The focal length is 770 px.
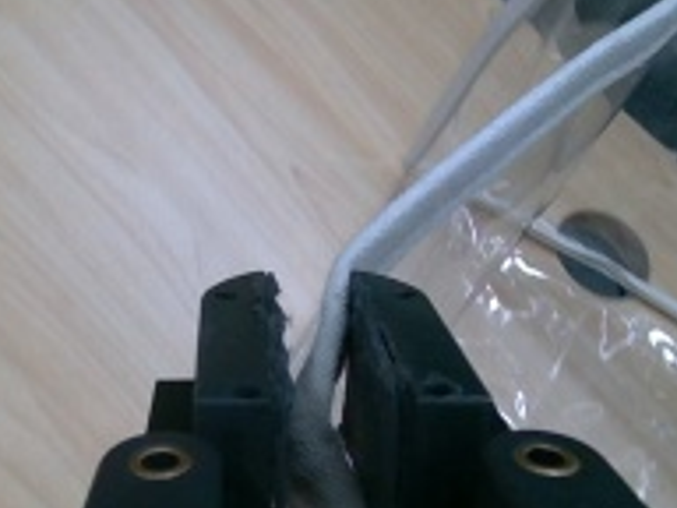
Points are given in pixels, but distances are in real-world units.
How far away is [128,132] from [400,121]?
0.446 ft

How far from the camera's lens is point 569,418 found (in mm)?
343

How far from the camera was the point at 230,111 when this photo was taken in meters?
0.370

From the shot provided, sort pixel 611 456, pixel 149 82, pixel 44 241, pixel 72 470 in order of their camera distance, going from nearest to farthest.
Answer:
pixel 72 470
pixel 44 241
pixel 611 456
pixel 149 82

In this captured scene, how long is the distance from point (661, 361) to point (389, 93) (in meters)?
0.182

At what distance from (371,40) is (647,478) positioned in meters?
0.250

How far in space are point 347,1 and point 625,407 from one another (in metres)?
0.249

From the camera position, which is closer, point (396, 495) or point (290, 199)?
point (396, 495)

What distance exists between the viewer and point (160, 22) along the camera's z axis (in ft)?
1.258

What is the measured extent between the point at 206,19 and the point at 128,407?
0.208m

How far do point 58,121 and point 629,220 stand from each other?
0.284 meters

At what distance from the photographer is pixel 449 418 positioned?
0.244 feet

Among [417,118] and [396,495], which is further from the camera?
[417,118]

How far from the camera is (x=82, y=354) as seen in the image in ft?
0.965

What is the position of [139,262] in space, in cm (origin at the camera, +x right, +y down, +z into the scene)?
(-8.5, 0.4, 31.9)

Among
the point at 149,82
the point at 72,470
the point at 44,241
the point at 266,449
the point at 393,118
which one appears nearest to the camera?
the point at 266,449

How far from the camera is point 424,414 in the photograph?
7.4cm

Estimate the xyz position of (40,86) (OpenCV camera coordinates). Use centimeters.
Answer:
(-14.0, -7.9, 34.7)

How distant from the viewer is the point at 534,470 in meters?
0.069

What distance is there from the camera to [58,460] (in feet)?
0.895

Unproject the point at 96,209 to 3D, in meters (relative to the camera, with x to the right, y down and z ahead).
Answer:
(-0.106, -0.019, 0.325)

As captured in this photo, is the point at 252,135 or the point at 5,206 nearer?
the point at 5,206

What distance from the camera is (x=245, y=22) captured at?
15.69 inches
